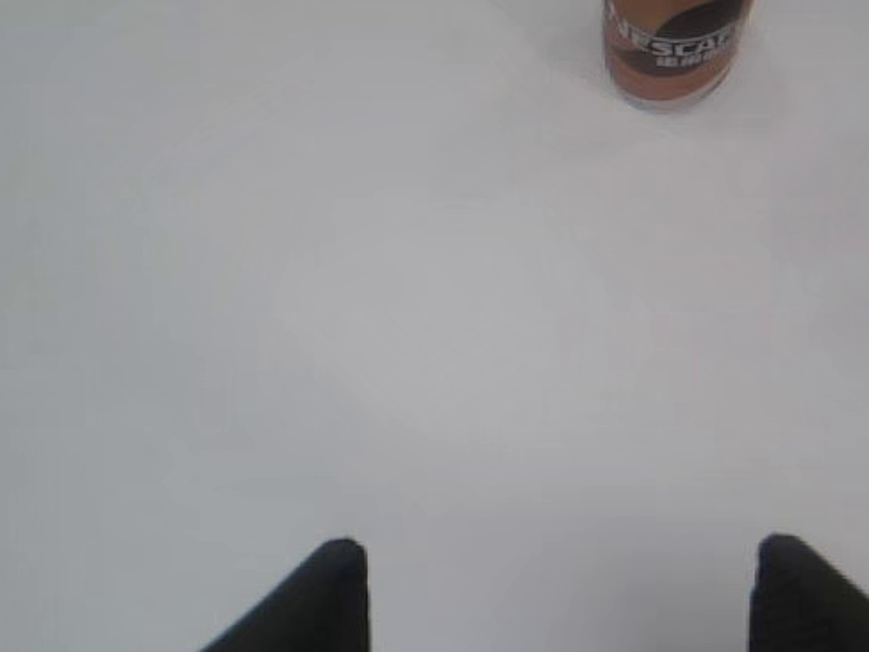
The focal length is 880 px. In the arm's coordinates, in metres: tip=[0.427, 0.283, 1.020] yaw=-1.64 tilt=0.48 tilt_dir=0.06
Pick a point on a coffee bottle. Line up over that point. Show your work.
Coffee bottle: pixel (675, 22)
Going straight down, the gripper lands at: (592, 510)
Gap right in the image ≈ 0.032 m
Gap up in the image ≈ 0.176 m
Image right, in the arm's axes = (cos(yaw), sin(yaw)) = (cos(-1.64), sin(-1.64)) = (-0.069, -0.998)
Image up, in the arm's axes = (-sin(yaw), cos(yaw)) = (0.998, -0.069)
Move = gap right * image right + gap up * image up = 0.032 * (-0.069, -0.998) + 0.176 * (0.998, -0.069) = (0.173, -0.044) m
Goal = tip + move = (0.427, 0.283) + (0.173, -0.044) = (0.600, 0.239) m
Length of the move = sqrt(0.173^2 + (-0.044)^2) = 0.179 m
Lined up already (within 0.02 m)? 0.179 >= 0.02, so no
